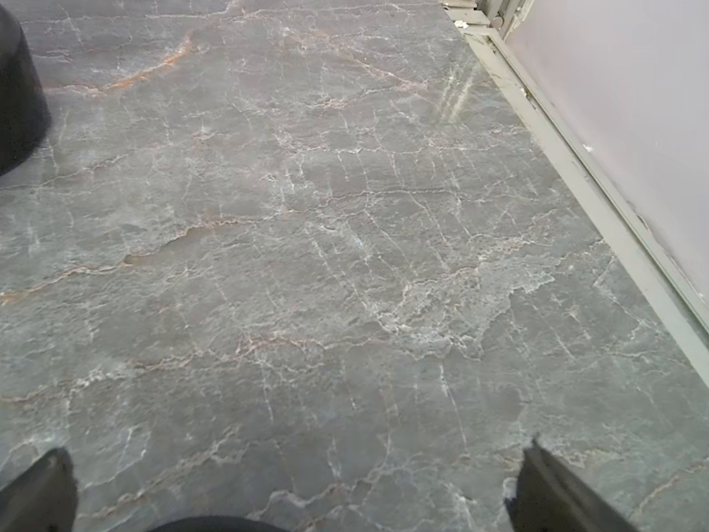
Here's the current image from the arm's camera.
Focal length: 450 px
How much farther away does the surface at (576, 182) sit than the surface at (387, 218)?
2.6 inches
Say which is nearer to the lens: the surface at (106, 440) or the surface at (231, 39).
the surface at (106, 440)
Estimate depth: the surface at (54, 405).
6.0 inches
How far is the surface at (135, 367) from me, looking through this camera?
6.6 inches
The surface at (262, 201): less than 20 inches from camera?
yes
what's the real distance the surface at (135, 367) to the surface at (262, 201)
3.8 inches
